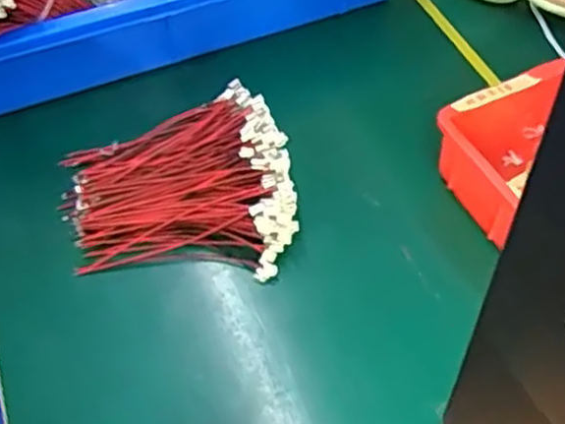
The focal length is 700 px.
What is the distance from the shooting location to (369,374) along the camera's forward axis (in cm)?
43.2

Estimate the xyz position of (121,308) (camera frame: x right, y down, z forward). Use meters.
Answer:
(-0.099, 0.059, 0.456)

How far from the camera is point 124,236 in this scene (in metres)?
0.471

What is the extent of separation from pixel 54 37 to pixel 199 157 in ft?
0.438

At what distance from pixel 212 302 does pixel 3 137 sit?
22.4 cm

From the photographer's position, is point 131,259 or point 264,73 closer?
point 131,259

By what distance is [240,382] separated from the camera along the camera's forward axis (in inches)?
16.74

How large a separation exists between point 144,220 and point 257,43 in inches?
8.23

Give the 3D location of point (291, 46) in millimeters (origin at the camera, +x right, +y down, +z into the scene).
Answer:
(8, -146, 609)

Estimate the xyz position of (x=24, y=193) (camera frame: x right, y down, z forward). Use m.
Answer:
(-0.180, -0.014, 0.508)

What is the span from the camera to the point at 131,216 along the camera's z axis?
47.2 cm

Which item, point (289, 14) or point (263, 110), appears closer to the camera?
point (263, 110)

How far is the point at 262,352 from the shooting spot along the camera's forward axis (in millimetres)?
436

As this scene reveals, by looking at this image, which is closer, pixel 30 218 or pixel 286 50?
pixel 30 218

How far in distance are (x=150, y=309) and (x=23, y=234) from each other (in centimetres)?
10.7

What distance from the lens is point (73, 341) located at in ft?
1.465

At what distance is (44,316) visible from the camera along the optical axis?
45.4cm

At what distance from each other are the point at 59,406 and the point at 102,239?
4.08 inches

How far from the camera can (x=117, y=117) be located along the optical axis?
0.550 m

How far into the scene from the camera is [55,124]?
550mm

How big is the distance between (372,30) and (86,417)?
0.394 meters
